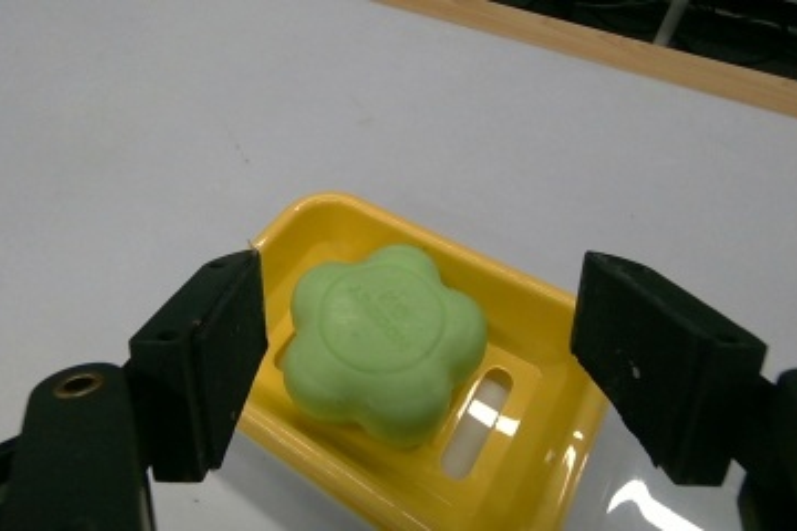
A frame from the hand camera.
the green flower-shaped soap bar physical width:
6cm
the green flower-shaped soap bar depth:
14cm
the yellow soap dish at x=494, y=481 ↔ the green flower-shaped soap bar at x=386, y=348 distance:
6cm
